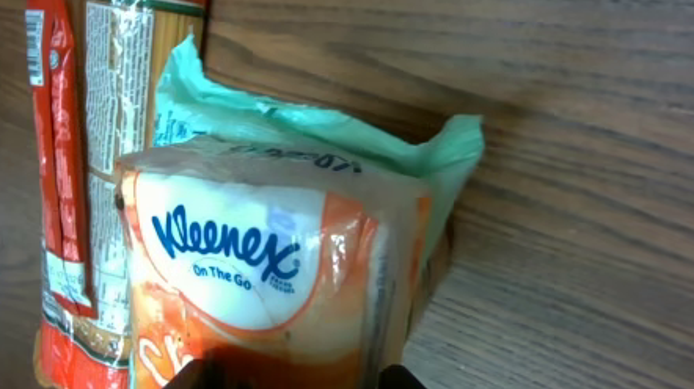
Find the distance between the surface at (187,248) and the camera.
Answer: roughly 8.7 cm
Find the distance between the surface at (52,278) and the camera.
Answer: roughly 24.8 cm
Find the distance between the surface at (76,308) and the camera.
Answer: roughly 24.4 cm
